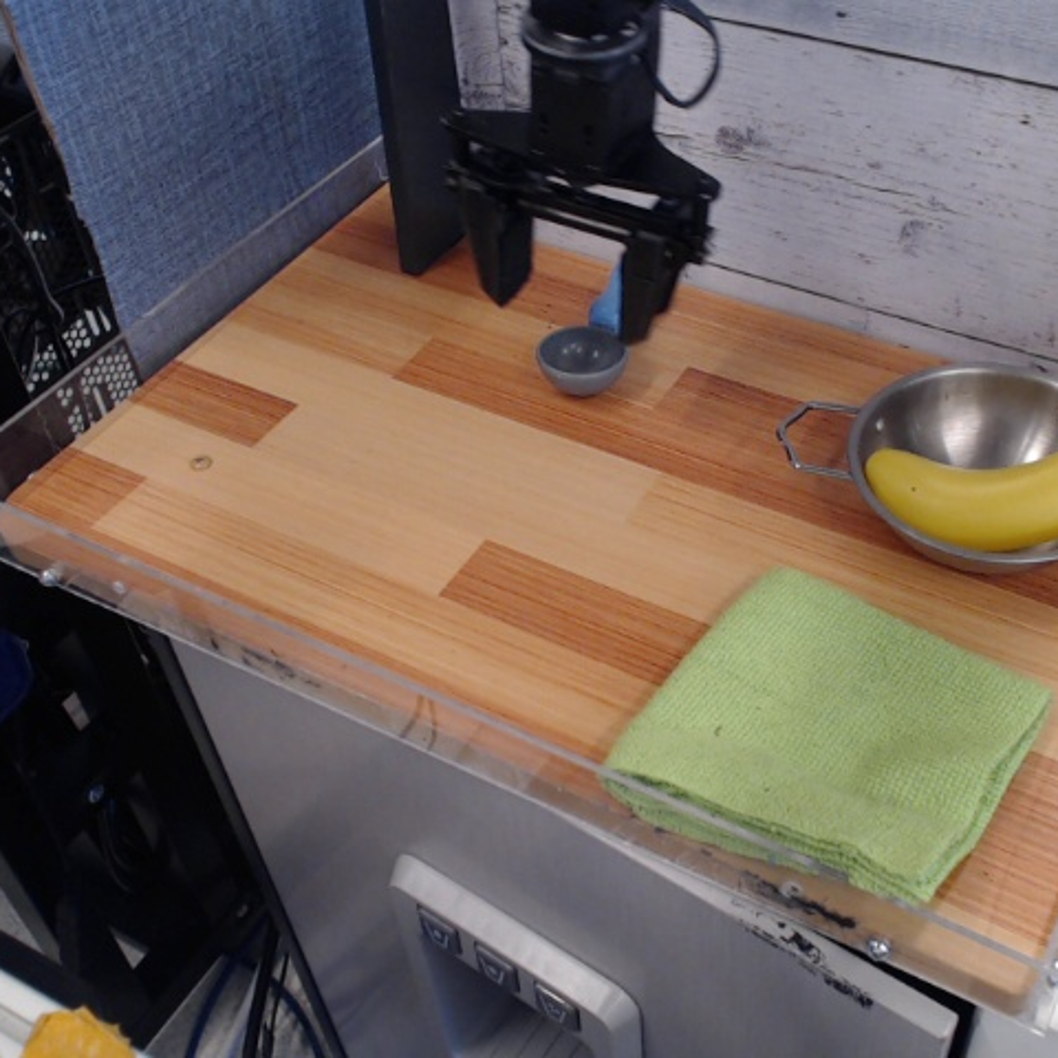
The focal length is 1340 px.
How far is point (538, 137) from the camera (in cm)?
45.0
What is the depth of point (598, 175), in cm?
45.0
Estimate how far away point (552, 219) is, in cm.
47.9
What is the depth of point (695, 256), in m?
0.465
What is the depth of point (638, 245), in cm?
45.9
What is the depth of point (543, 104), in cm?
44.0
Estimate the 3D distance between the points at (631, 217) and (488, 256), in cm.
5.8
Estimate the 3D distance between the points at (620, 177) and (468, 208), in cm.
6.1
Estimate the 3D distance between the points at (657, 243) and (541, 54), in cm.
7.3
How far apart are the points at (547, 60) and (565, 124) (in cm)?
2.7
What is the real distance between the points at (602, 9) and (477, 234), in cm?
10.4
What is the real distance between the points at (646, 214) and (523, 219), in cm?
5.6
